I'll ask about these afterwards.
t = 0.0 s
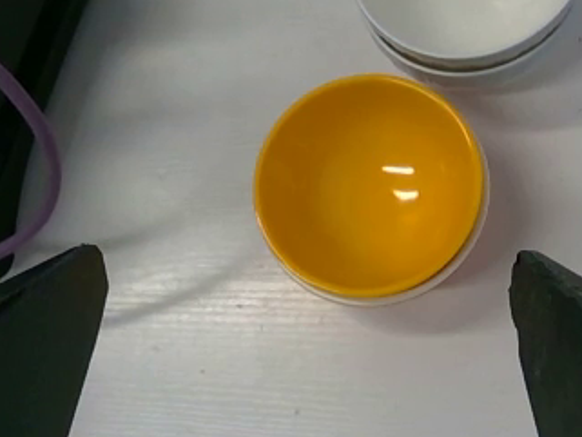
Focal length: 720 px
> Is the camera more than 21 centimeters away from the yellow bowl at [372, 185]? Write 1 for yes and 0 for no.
1
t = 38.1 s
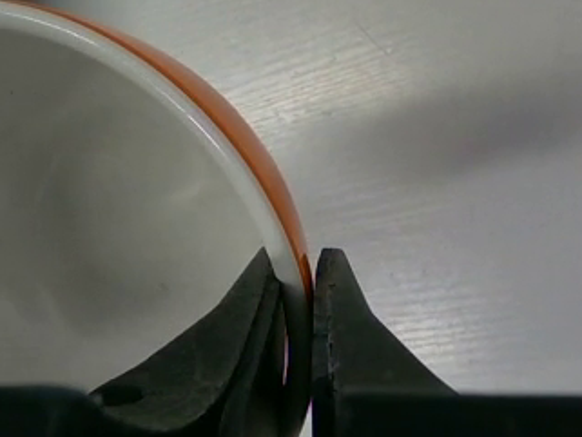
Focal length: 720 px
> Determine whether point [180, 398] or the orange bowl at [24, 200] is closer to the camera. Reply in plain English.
I'd say point [180, 398].
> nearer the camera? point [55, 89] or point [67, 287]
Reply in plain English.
Point [55, 89] is nearer.
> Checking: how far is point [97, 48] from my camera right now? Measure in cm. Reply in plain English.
Roughly 11.7 centimeters.
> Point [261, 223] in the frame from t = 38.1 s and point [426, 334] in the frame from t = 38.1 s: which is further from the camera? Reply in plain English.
Point [426, 334] in the frame from t = 38.1 s.
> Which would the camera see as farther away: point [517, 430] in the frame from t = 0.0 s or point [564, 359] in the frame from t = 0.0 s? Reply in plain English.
Farther: point [517, 430] in the frame from t = 0.0 s
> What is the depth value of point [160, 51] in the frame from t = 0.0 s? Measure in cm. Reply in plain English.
Close to 47.8 centimeters.
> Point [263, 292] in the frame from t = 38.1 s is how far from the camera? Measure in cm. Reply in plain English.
Around 11.6 centimeters.
